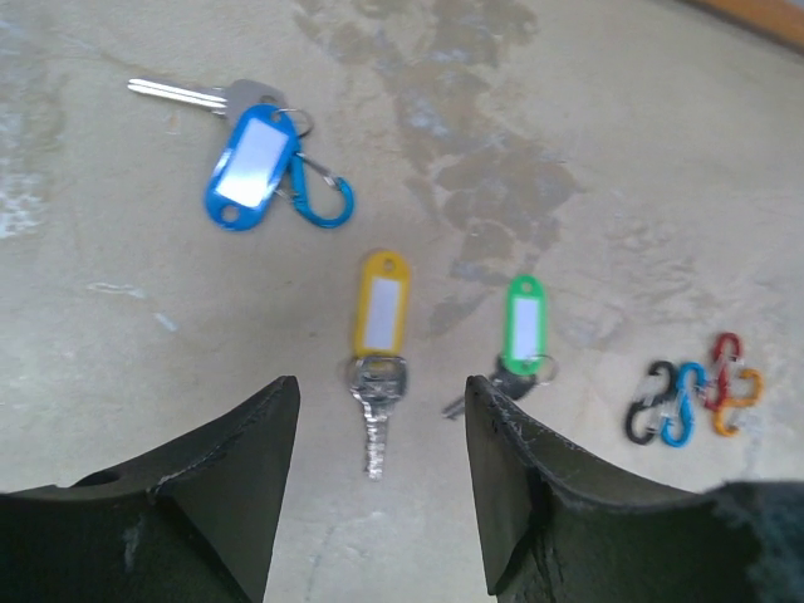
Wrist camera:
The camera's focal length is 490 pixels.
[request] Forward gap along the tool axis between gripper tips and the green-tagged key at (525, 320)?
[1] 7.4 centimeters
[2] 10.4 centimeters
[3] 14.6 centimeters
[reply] 1
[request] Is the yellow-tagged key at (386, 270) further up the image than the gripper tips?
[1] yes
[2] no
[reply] 1
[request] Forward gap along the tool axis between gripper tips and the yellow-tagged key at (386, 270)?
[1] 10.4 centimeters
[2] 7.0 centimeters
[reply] 2
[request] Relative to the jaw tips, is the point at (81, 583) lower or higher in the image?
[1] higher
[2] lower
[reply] 2
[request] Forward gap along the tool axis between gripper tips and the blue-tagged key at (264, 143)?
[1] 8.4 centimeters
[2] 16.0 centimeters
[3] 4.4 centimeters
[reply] 1
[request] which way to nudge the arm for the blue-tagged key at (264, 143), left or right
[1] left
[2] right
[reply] 1
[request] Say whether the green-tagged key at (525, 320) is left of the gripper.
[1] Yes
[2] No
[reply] 2
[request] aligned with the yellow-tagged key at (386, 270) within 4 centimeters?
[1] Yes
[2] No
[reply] 1
